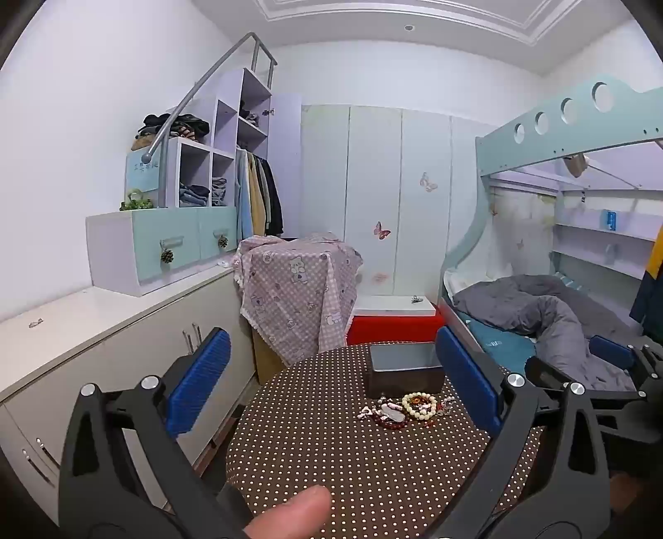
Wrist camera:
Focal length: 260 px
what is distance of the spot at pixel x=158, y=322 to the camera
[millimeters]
Approx. 645 millimeters.
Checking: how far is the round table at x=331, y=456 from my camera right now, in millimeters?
Approx. 281 millimeters.
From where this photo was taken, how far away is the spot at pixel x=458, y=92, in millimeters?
Approx. 1587 millimeters.
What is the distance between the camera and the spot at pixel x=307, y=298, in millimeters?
Approx. 1206 millimeters.
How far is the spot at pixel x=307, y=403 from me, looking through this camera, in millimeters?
Approx. 401 millimeters.
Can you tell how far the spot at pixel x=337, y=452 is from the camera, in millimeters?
Approx. 287 millimeters.
